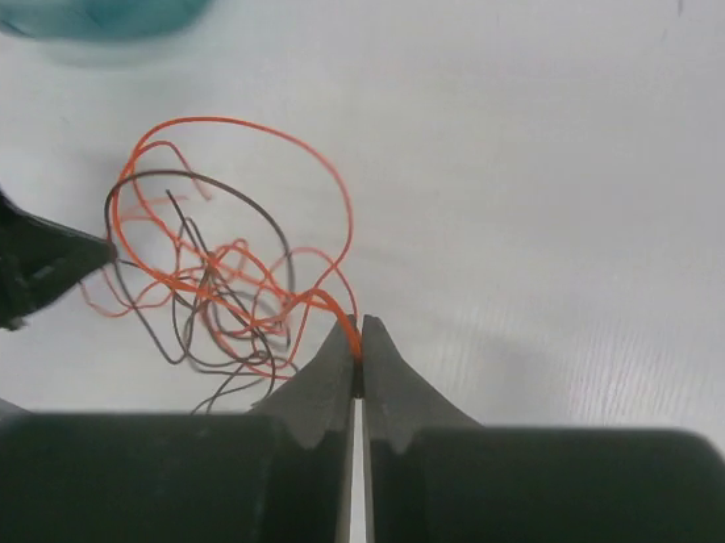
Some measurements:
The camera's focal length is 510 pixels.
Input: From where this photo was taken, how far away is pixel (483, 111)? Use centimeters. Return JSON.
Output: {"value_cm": 36.5}
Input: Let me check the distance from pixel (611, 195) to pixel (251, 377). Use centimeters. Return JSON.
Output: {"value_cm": 28.1}
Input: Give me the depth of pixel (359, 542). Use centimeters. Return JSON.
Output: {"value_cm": 34.2}
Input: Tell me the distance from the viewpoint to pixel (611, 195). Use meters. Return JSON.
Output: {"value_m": 0.327}
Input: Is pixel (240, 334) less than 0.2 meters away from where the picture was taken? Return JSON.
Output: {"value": false}
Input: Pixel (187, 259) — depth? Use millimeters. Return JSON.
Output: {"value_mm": 424}
